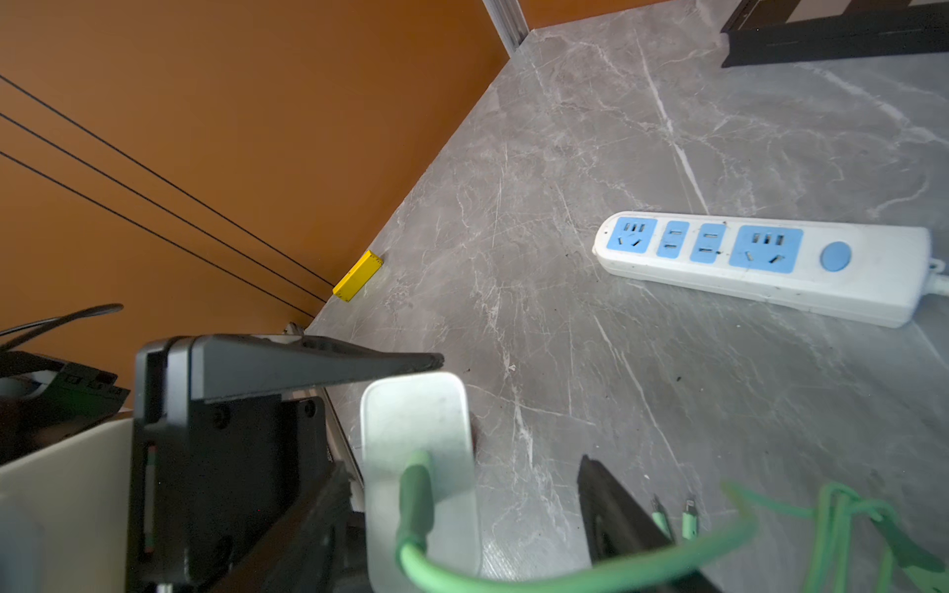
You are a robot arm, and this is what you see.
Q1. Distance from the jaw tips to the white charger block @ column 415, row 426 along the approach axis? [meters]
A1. 0.006 meters

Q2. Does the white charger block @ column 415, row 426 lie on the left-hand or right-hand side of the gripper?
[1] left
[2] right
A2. [1]

